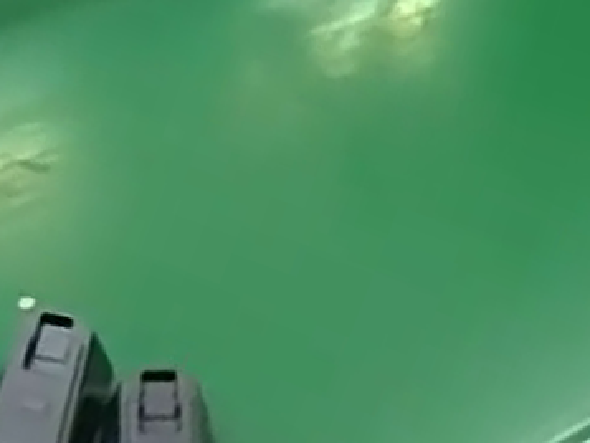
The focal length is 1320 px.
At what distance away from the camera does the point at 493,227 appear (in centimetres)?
113.9

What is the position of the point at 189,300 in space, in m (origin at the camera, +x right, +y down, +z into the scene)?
(-0.085, 0.063, 1.060)

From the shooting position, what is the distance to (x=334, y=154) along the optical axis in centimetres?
104.9

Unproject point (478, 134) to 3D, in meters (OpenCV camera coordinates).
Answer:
(0.149, -0.071, 1.099)

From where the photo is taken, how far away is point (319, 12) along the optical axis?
977 mm

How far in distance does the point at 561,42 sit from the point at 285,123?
0.767 feet

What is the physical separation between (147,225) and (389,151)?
0.689 ft

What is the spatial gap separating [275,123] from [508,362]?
0.328 m

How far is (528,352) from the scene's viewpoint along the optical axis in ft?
3.866

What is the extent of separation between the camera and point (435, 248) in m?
1.123

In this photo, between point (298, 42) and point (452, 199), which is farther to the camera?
point (452, 199)

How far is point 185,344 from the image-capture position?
1076 millimetres

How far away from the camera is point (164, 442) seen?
1.663ft

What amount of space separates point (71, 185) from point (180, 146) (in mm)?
94

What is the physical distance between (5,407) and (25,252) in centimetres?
43.1

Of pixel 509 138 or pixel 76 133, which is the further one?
pixel 509 138

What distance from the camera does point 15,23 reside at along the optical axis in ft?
2.598

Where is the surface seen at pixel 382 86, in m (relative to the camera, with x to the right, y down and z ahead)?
(0.068, -0.106, 1.047)

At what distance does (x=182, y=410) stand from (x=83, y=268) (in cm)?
48.2

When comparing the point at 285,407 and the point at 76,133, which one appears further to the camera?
the point at 285,407

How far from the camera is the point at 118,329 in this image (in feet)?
3.353
